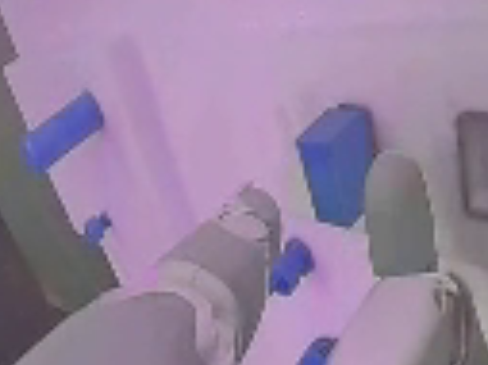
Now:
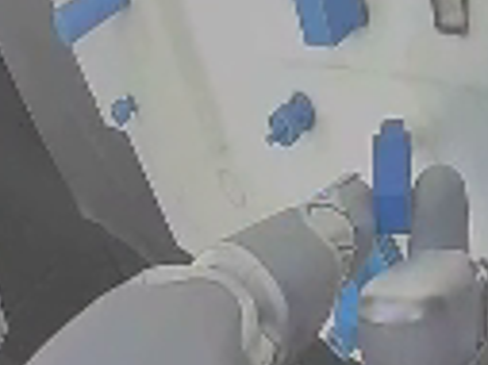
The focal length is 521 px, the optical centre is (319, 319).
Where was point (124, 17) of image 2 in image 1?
[100, 141]
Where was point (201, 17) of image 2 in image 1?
[186, 152]
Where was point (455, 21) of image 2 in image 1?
[487, 208]
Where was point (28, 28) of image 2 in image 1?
out of view
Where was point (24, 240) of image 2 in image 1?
out of view
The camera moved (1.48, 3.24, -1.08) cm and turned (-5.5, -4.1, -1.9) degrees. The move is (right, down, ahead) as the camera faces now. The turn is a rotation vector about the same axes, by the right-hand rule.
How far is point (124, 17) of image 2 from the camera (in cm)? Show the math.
In image 1: (100, 141)
Lens distortion: too large to triangulate
Depth by eye ≈ 25.0 cm
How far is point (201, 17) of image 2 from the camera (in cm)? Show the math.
In image 1: (186, 152)
Lens distortion: too large to triangulate
Depth by eye ≈ 22.2 cm
